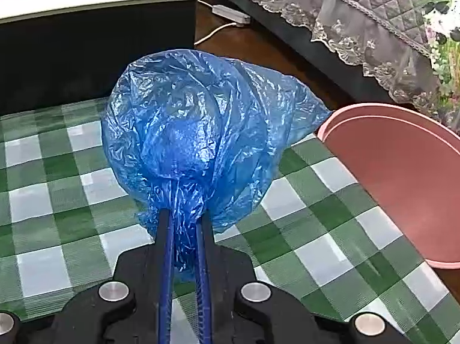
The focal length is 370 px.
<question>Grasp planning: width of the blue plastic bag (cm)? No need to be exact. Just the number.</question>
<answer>7</answer>
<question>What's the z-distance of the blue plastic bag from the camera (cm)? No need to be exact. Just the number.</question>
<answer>13</answer>
